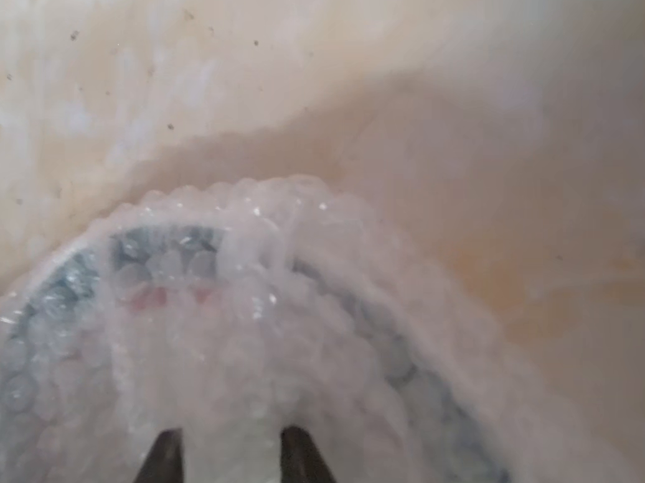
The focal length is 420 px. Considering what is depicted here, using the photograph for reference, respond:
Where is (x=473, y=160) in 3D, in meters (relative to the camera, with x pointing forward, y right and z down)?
(0.107, 0.033, -0.018)

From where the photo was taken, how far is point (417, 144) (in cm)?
11.0

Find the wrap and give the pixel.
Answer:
(78,442)

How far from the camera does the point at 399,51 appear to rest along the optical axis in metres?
0.111

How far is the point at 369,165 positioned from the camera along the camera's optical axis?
0.372 ft

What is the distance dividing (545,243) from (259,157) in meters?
0.071

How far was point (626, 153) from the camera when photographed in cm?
10.1

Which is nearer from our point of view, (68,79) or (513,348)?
(513,348)

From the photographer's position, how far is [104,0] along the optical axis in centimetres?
13.6

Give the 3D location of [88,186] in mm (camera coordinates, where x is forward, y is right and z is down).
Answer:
(140, -87, -19)

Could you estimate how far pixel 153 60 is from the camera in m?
0.131

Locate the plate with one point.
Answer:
[164,247]

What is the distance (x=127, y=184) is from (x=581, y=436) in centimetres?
13.7

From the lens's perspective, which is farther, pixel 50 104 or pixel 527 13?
pixel 50 104

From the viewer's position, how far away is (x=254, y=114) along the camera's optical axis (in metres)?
0.121

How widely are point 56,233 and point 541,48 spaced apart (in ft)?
0.525

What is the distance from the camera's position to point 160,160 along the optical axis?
13.1cm

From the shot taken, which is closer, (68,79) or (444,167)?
(444,167)

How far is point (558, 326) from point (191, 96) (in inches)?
4.37
